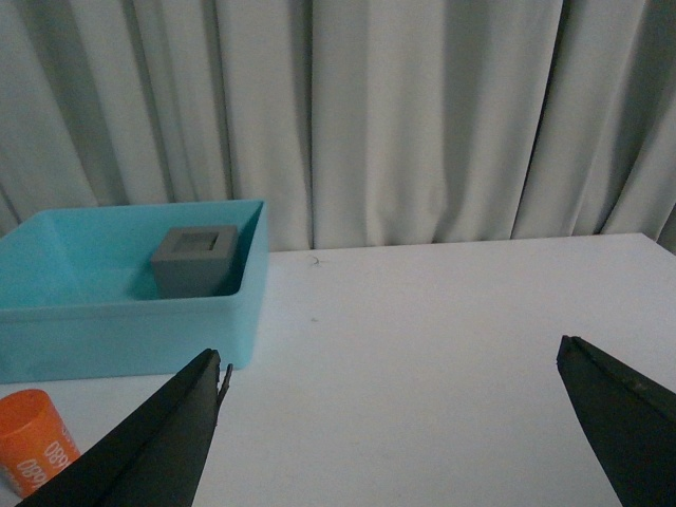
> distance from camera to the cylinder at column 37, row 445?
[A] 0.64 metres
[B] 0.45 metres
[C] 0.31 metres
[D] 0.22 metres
C
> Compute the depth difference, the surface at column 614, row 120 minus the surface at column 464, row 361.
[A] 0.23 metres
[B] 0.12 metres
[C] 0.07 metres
B
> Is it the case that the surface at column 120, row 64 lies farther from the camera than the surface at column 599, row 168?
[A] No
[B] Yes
A
